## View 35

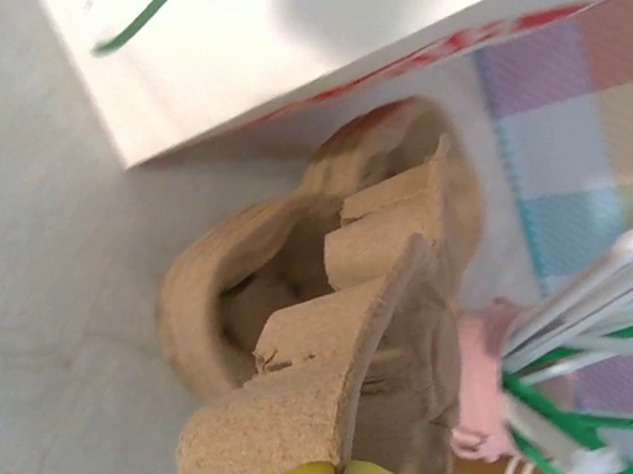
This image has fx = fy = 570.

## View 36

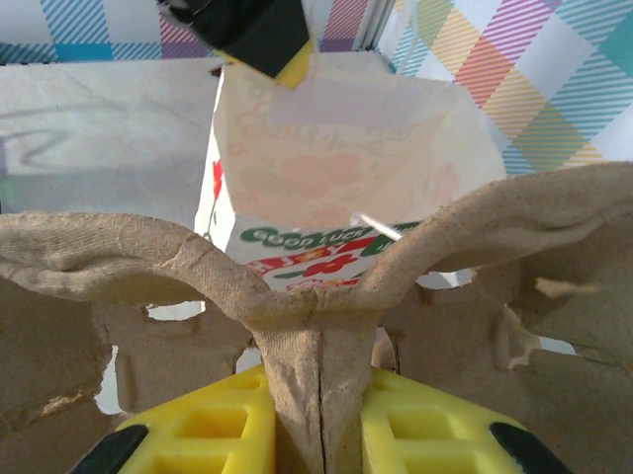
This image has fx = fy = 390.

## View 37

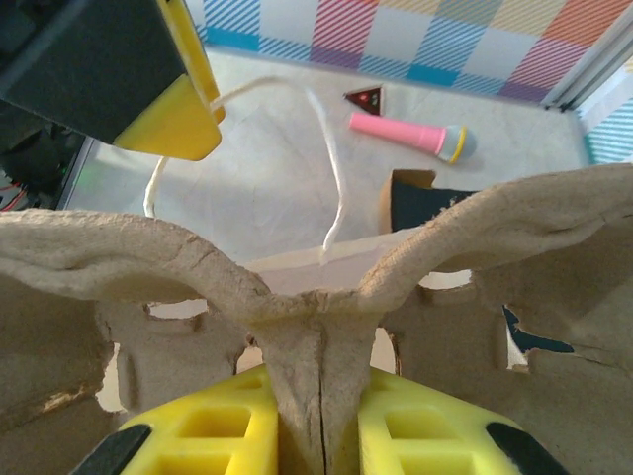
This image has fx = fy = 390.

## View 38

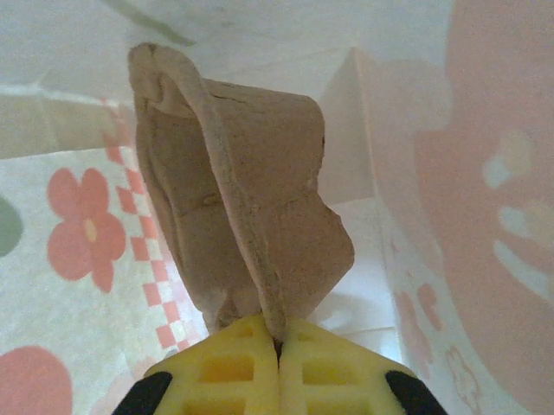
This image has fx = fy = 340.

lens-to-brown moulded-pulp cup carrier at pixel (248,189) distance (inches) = 3.4
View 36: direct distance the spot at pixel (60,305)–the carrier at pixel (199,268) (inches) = 2.4
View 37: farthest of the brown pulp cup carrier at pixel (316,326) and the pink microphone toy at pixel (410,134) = pink microphone toy
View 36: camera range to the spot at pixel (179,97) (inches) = 25.1
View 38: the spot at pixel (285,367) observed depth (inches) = 2.6
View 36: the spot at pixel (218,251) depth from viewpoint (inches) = 2.7
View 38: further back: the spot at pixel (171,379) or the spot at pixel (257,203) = spot at pixel (257,203)
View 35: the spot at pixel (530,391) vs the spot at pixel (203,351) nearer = spot at pixel (203,351)
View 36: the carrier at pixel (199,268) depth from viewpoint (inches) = 2.6
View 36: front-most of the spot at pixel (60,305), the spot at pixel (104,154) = spot at pixel (60,305)
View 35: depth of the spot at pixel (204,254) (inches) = 9.6
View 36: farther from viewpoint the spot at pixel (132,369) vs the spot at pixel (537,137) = spot at pixel (537,137)
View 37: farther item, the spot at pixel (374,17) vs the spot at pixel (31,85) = spot at pixel (374,17)
